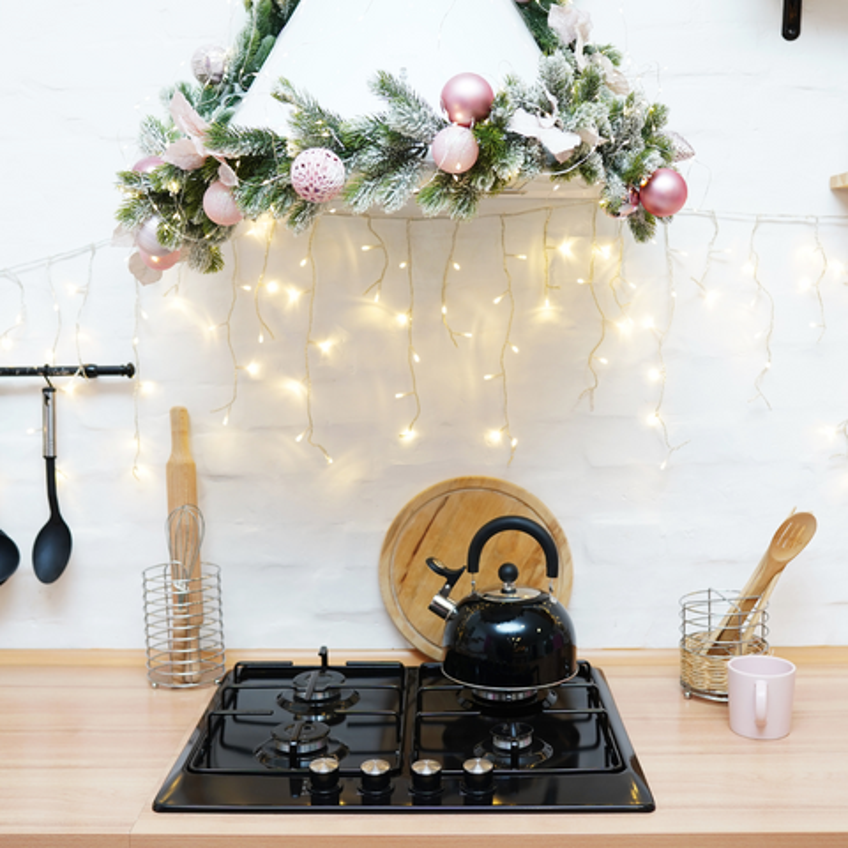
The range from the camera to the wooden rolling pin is 2.0 m.
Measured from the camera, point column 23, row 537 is 2.0 m away.
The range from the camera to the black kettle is 1.8 m.
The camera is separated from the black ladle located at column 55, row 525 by 2.0 m.
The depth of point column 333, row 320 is 2.0 m.
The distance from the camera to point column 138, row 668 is 2.0 m.
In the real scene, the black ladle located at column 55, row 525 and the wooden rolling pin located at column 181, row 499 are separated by 0.2 m, point to point.
